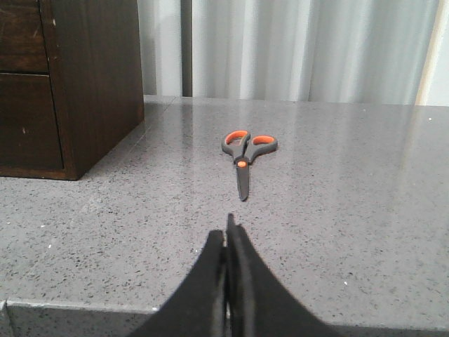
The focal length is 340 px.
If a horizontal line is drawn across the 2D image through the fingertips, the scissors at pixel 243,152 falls above it.
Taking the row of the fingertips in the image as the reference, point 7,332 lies below it.
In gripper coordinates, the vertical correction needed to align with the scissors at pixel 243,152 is 3.3 in down.
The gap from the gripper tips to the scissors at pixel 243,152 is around 14.0 in.
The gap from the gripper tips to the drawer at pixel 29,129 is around 12.6 in.
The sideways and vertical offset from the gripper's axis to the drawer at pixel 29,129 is 8.0 in left and 1.0 in down.
